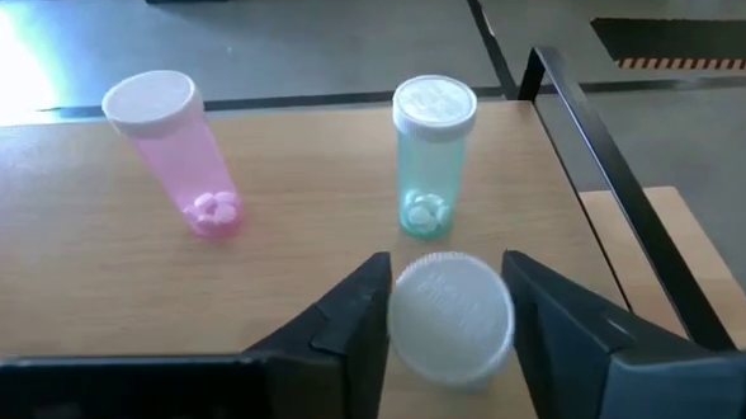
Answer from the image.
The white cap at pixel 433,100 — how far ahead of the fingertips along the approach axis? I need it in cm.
3.4 cm
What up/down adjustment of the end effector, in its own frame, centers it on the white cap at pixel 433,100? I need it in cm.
Up: 3.9 cm
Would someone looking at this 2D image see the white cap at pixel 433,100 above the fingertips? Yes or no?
Yes
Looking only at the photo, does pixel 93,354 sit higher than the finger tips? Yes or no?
No
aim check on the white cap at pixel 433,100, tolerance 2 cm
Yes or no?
No
